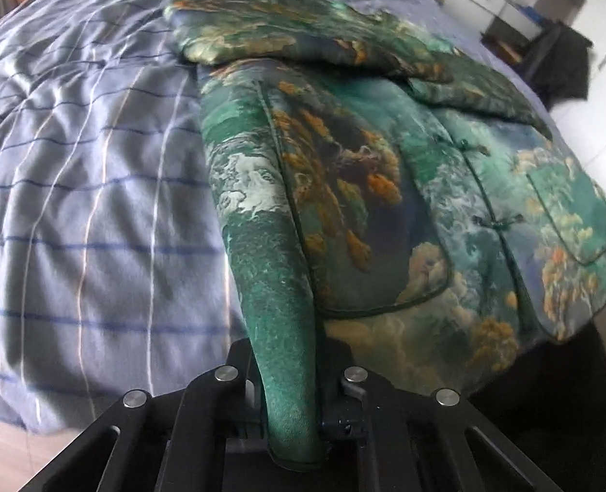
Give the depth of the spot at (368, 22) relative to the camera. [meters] About 0.399 m.
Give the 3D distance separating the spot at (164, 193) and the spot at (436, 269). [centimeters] About 18.6 cm.
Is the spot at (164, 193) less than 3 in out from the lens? No.
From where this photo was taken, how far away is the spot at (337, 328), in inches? About 5.7 in.
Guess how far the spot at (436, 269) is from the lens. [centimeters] About 18.7 cm.
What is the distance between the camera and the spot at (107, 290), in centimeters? About 15.2 cm.
